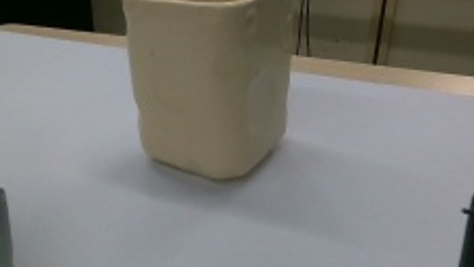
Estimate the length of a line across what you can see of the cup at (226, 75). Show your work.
True span ~ 9.5 cm
Endpoints: (132, 75), (288, 75)
Span in pixels = 288 - 132 = 156 px
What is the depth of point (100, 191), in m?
0.286
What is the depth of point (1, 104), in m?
0.410
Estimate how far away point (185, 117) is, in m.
0.268
